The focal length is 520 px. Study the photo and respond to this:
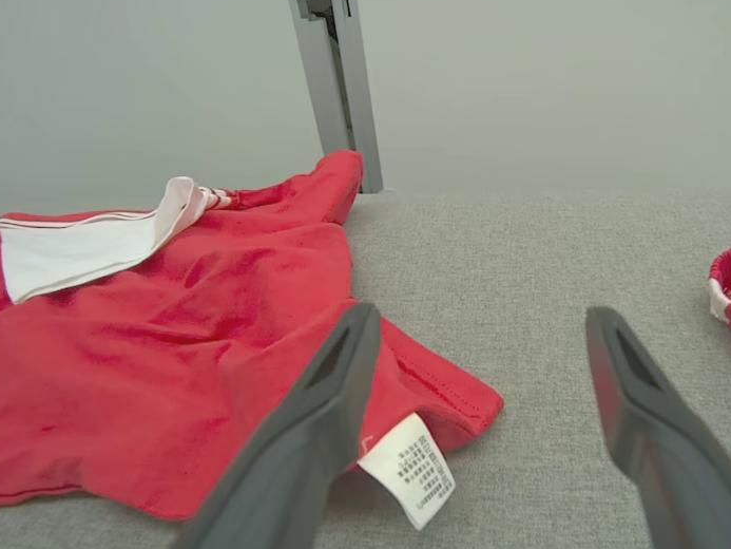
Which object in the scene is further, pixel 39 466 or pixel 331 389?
pixel 39 466

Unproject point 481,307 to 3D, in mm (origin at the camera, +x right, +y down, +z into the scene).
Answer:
(63, 18, 280)

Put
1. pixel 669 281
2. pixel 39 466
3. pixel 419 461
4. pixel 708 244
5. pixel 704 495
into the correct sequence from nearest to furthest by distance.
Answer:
pixel 704 495 → pixel 419 461 → pixel 39 466 → pixel 669 281 → pixel 708 244

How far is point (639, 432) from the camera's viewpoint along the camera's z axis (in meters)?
0.072

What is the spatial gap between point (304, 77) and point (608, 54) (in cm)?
38.4

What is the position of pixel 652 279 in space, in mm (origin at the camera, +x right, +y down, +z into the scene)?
(166, 3, 281)

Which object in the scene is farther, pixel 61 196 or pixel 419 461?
pixel 61 196

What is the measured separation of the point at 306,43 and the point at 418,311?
50.7 cm

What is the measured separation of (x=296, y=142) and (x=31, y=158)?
1.336ft

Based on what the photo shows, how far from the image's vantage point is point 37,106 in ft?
2.629

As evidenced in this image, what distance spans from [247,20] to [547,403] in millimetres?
625

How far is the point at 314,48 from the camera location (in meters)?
0.676

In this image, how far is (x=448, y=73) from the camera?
0.653 metres

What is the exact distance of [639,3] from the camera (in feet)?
1.828

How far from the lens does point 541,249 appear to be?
0.324 metres

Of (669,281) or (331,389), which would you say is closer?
(331,389)

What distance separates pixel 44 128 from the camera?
0.818 m

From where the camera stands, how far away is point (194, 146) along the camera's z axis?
30.89 inches

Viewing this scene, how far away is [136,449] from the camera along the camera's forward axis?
214 mm

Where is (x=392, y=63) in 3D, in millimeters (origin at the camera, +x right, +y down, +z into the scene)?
(35, -266, 664)

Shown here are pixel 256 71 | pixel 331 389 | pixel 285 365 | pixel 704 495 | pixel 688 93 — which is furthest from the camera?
pixel 256 71

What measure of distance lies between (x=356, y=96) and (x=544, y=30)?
0.253m

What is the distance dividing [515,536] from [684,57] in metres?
0.630
